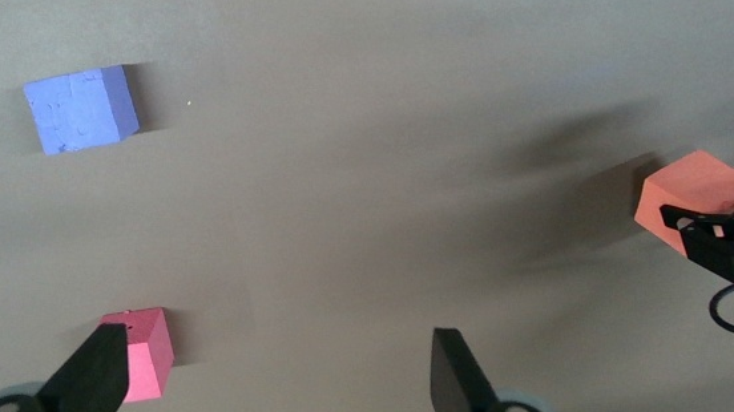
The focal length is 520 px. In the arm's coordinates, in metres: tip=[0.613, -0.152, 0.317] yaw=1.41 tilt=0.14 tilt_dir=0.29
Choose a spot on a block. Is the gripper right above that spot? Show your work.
Block: pixel (83, 109)
Going straight down, the gripper lands at: (279, 156)
Error right in the image ≈ -0.152 m
Error up in the image ≈ 0.054 m
Image right, in the arm's axes = (cos(yaw), sin(yaw)) = (cos(1.41), sin(1.41)) = (0.160, 0.987)
Image up, in the arm's axes = (-sin(yaw), cos(yaw)) = (-0.987, 0.160)
Move = error right * image right + error up * image up = -0.152 * (0.160, 0.987) + 0.054 * (-0.987, 0.160) = (-0.078, -0.141) m
New position = tip + move = (0.613, -0.152) + (-0.078, -0.141) = (0.535, -0.293) m
Distance to move = sqrt((-0.078)^2 + (-0.141)^2) = 0.161 m
Lined up (within 0.02 m)? 0.161 >= 0.02, so no
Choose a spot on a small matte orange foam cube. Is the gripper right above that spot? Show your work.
Small matte orange foam cube: pixel (697, 184)
Going straight down, the gripper lands at: (279, 156)
Error right in the image ≈ 0.363 m
Error up in the image ≈ -0.025 m
Image right, in the arm's axes = (cos(yaw), sin(yaw)) = (cos(1.41), sin(1.41)) = (0.160, 0.987)
Image up, in the arm's axes = (-sin(yaw), cos(yaw)) = (-0.987, 0.160)
Move = error right * image right + error up * image up = 0.363 * (0.160, 0.987) + (-0.025) * (-0.987, 0.160) = (0.083, 0.354) m
New position = tip + move = (0.613, -0.152) + (0.083, 0.354) = (0.696, 0.202) m
Distance to move = sqrt(0.083^2 + 0.354^2) = 0.364 m
Lined up (within 0.02 m)? 0.364 >= 0.02, so no
